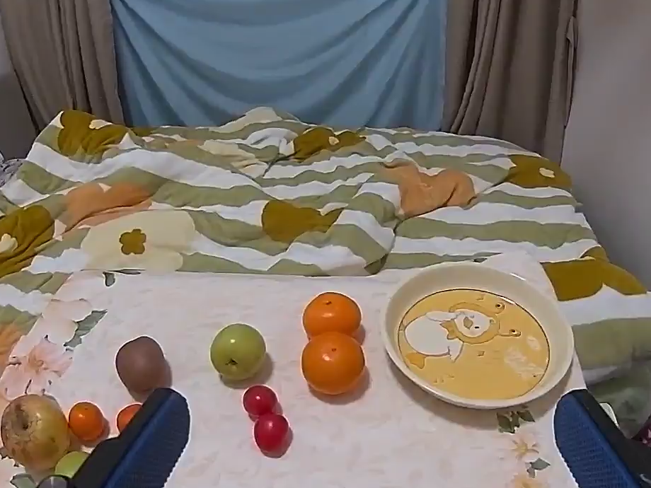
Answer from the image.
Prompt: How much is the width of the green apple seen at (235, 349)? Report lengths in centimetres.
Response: 5.1 centimetres

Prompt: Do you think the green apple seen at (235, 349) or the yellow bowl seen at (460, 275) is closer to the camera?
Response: the green apple

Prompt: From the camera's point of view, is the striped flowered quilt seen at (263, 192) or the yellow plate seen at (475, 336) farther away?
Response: the striped flowered quilt

